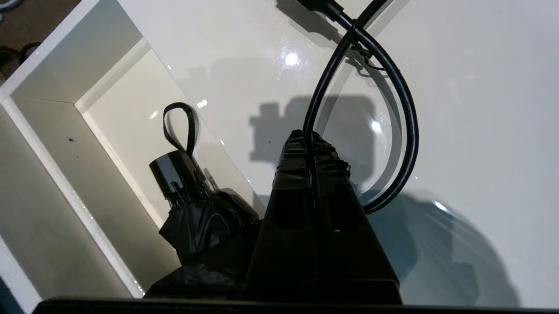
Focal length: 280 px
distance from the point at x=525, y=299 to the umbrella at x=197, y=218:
22cm
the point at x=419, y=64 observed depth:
14cm
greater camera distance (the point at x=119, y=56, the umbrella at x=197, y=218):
the point at x=119, y=56
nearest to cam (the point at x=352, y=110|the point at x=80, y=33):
the point at x=352, y=110
